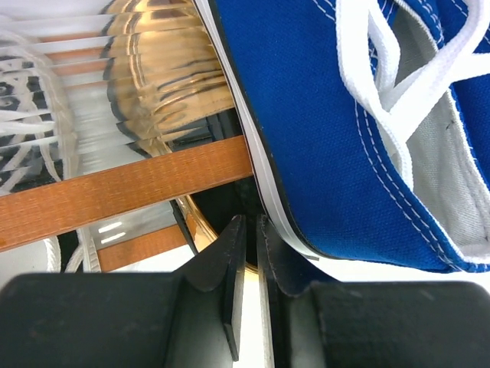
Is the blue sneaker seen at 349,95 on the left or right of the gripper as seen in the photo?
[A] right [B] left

[A]

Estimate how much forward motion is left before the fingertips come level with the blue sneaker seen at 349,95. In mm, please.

7 millimetres

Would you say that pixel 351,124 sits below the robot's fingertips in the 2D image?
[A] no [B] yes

[A]

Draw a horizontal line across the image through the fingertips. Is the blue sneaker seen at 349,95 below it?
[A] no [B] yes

[A]

